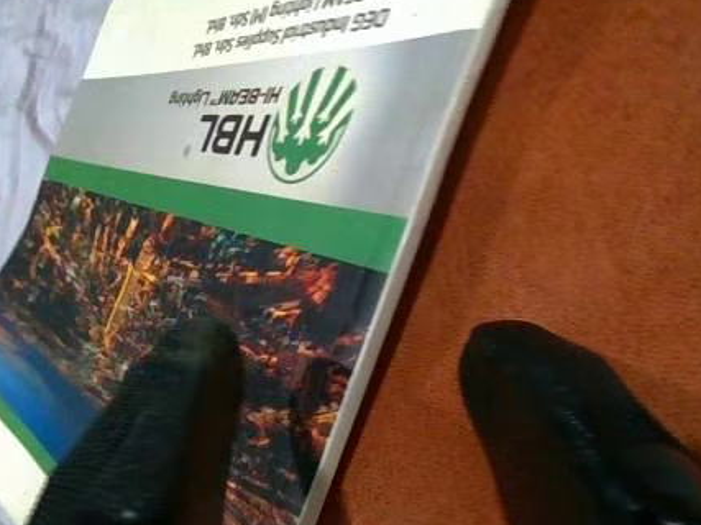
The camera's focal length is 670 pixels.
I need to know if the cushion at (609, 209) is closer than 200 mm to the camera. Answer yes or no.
Yes
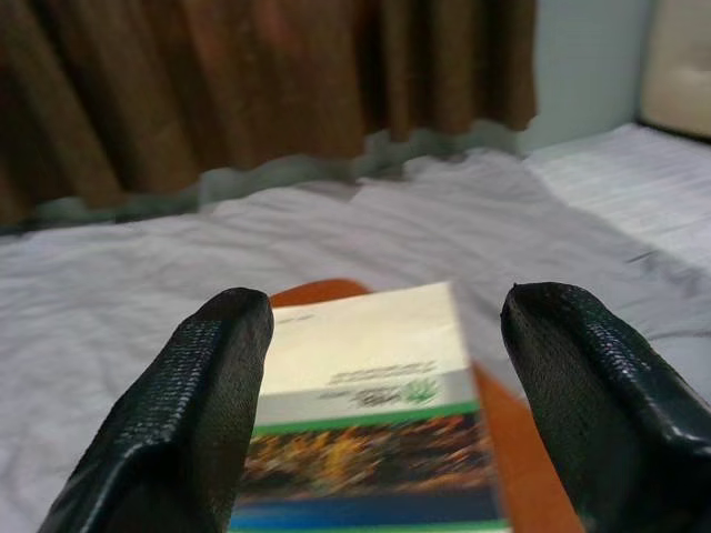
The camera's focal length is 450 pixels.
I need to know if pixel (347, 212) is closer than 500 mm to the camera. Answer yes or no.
No
